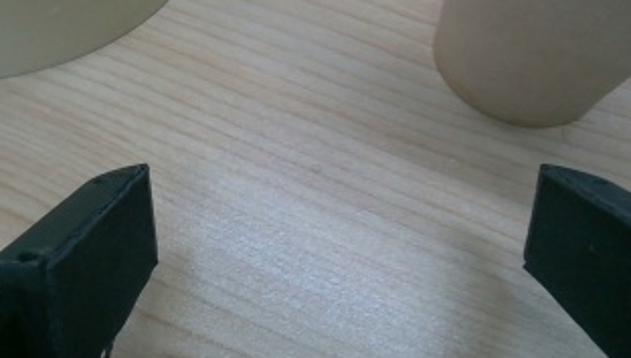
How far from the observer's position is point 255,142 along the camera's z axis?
12.6 centimetres

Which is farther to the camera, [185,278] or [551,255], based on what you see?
[185,278]

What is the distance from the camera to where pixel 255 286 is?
4.30 inches

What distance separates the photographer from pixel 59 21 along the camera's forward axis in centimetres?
12.2

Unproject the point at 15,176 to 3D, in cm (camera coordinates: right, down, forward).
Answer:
(-8.3, -0.1, 11.8)

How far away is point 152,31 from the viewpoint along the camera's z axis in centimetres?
14.2

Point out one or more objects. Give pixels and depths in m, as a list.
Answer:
- paper cup [573,9]: 0.091 m

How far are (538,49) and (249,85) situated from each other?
0.080m

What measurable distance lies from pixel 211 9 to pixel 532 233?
0.121 metres

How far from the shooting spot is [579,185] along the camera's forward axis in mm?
78

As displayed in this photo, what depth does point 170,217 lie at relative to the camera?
116 millimetres

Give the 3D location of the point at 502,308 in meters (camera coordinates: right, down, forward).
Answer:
(0.046, 0.031, 0.110)

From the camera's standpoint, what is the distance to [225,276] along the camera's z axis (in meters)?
0.110

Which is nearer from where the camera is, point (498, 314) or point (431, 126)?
point (498, 314)

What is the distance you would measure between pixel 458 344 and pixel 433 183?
4.2 cm

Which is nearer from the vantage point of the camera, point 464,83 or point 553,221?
point 553,221

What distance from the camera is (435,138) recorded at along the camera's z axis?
0.424ft

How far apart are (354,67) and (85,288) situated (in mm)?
102
